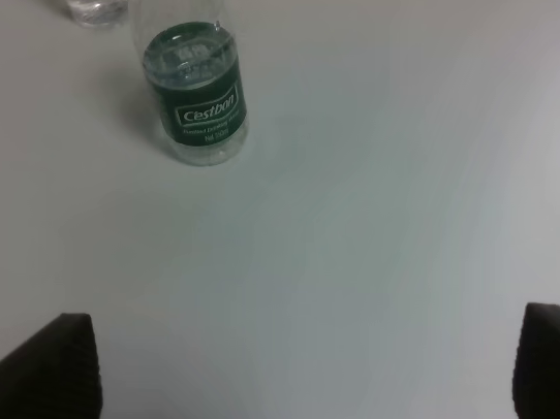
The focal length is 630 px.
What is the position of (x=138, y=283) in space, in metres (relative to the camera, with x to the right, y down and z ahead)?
(-0.082, 0.043, 0.369)

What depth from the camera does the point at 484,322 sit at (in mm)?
351

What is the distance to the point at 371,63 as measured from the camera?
48.5 cm

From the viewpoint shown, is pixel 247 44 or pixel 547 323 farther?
pixel 247 44

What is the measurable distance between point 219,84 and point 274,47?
0.497 feet

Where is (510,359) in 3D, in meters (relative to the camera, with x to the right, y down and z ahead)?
(0.124, 0.081, 0.337)

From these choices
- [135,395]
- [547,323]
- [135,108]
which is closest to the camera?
[547,323]

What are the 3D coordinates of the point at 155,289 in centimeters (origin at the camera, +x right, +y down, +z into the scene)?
(-7.2, 4.6, 36.6)

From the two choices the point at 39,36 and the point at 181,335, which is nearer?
the point at 181,335

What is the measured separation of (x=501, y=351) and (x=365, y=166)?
0.15m

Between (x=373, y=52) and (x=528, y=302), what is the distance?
0.763 feet

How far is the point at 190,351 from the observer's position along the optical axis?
13.49 inches

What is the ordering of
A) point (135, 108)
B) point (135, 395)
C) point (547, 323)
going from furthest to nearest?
point (135, 108), point (135, 395), point (547, 323)

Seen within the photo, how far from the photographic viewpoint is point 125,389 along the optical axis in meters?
0.33

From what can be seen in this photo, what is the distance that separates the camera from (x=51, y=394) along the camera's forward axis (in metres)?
0.10

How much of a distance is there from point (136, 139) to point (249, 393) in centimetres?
20.0

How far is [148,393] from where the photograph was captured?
329 mm

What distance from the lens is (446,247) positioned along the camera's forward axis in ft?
1.25

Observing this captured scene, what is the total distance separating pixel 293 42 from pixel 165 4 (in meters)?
0.19

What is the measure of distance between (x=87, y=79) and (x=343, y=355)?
0.933 ft

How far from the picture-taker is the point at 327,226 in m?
0.39

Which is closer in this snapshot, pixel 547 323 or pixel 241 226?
pixel 547 323

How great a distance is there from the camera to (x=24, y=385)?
3.56 inches
